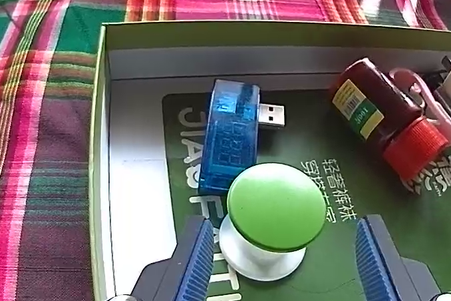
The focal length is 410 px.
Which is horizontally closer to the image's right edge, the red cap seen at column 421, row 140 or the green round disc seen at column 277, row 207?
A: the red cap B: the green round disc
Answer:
A
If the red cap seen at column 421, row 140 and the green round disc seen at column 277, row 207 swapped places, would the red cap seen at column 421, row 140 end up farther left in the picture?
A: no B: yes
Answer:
B
